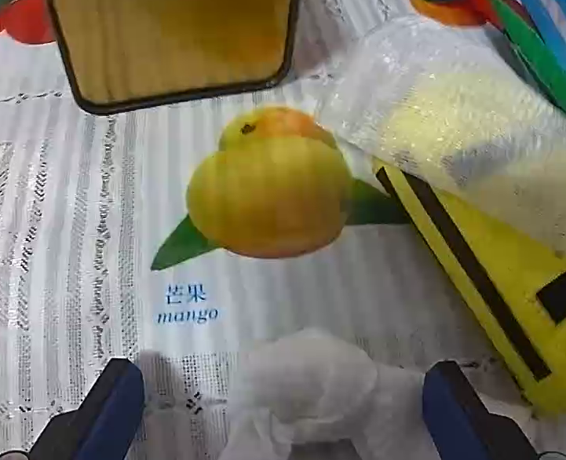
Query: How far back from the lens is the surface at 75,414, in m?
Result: 0.086
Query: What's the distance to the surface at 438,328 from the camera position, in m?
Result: 0.135
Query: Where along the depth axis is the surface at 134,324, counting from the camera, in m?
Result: 0.127
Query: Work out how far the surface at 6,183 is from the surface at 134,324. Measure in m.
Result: 0.074
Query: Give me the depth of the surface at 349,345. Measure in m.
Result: 0.119
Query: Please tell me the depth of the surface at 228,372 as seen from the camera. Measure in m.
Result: 0.123
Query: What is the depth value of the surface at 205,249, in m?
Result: 0.142
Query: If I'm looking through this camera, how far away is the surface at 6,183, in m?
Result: 0.149
